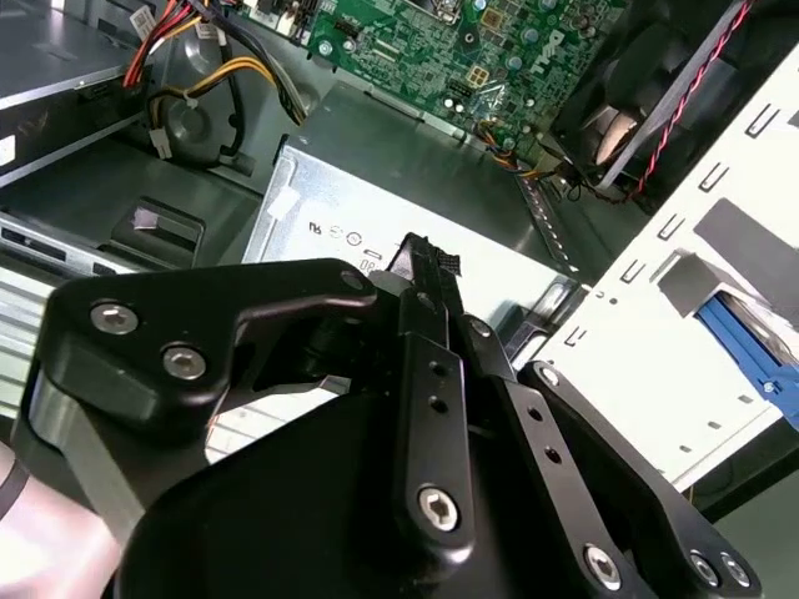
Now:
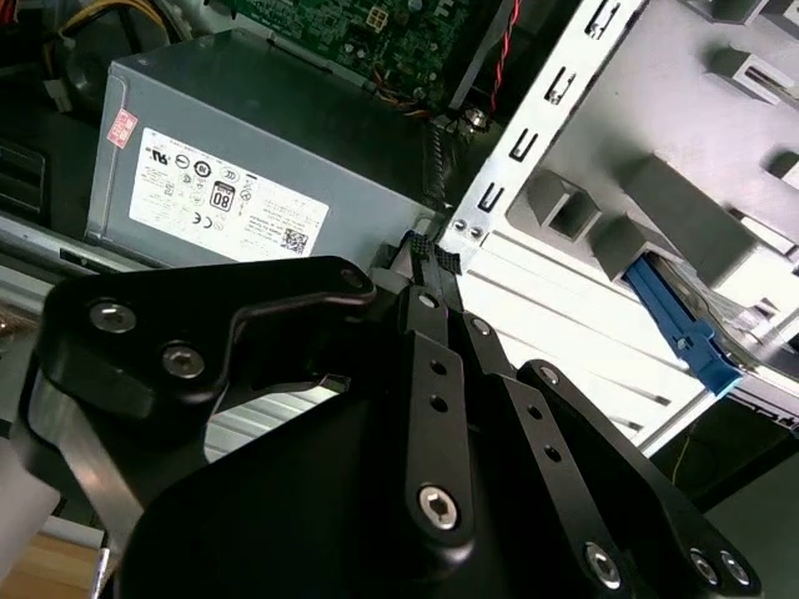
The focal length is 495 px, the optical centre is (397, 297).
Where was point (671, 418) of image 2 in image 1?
[723, 442]
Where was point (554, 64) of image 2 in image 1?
[711, 160]
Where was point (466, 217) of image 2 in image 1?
[606, 288]
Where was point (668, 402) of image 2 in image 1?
[719, 426]
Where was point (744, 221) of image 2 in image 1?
out of view
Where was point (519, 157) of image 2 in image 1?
[665, 238]
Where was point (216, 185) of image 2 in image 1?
[365, 253]
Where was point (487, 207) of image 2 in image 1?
[628, 280]
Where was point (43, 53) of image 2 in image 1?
[151, 106]
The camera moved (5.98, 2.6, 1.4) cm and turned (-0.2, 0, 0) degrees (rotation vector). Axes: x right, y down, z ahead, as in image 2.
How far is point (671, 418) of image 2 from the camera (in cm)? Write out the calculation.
Same point in image 1: (723, 442)
Lens distortion: small
With the camera's turn undone = (723, 442) rotated by (0.2, 0, 0) degrees = (723, 440)
Parallax in x = 723 - 671 = 52 px
Pixels from centre = 723 - 397 = 326 px
Depth = (focal length * move right - pixels from centre * move ahead) / parallax = (495 * 5.98 - 326 * 1.4) / 52 = (2960.1 - 456.4) / 52 = 2503.7 / 52 = 48.1 cm
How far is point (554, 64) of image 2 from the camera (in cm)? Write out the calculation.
Same point in image 1: (711, 160)
Lens distortion: small
With the camera's turn undone = (711, 160) rotated by (0.2, 0, 0) degrees = (711, 158)
Parallax in x = 711 - 554 = 157 px
Pixels from centre = 711 - 397 = 314 px
Depth = (focal length * move right - pixels from centre * move ahead) / parallax = (495 * 5.98 - 314 * 1.4) / 157 = (2960.1 - 439.6) / 157 = 2520.5 / 157 = 16.1 cm
